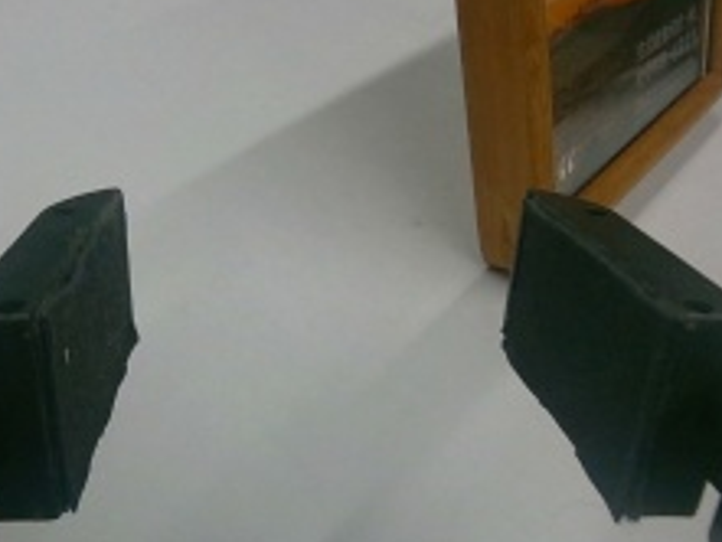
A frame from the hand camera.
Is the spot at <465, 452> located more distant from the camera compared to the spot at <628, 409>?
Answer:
Yes.
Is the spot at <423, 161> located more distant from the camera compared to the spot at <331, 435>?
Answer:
Yes.
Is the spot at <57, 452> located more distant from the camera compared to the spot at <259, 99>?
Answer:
No.
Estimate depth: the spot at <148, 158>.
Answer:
About 24.3 cm.
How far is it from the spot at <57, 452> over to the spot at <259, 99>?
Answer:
About 22.7 cm.
